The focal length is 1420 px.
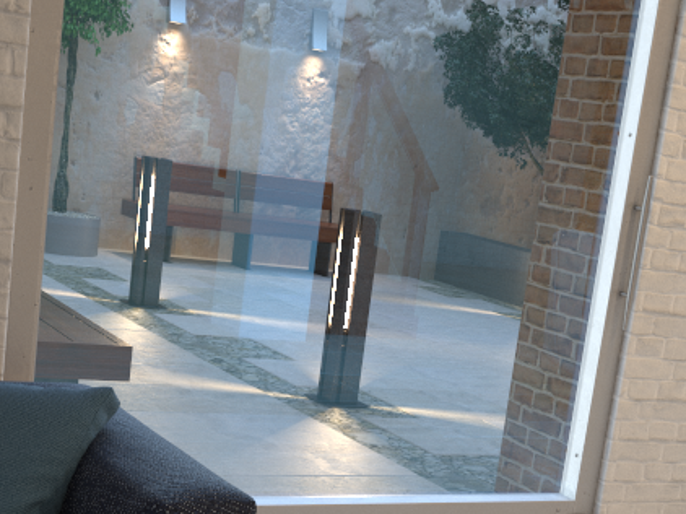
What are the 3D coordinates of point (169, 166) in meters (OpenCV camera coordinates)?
(-0.46, -0.23, 3.99)

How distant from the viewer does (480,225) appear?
4.46 meters

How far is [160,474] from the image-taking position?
9.13 ft

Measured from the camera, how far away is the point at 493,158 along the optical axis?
445cm

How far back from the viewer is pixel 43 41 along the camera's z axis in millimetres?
3736

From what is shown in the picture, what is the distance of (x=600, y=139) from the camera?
15.2 ft

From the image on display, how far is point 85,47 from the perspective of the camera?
12.6 ft

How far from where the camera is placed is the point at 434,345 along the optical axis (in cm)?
445

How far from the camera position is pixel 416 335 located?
4413 millimetres

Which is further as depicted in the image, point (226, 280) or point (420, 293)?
point (420, 293)

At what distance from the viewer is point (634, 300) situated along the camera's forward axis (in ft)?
15.3

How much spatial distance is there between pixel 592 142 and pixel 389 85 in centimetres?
76

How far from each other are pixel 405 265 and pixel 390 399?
415mm

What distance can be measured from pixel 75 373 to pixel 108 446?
98 cm

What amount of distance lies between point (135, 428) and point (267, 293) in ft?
3.62

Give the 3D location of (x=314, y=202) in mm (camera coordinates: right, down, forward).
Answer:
(-77, -150, 4196)

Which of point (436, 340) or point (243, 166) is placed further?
point (436, 340)

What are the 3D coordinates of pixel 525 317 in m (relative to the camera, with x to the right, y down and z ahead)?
(0.59, 0.19, 4.59)

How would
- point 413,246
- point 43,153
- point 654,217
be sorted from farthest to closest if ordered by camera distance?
point 654,217 → point 413,246 → point 43,153

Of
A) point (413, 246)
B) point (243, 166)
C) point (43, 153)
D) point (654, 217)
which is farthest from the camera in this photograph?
point (654, 217)

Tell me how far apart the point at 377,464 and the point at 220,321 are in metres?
0.71

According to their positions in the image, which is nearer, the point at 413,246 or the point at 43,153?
the point at 43,153

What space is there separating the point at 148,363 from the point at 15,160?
0.67m
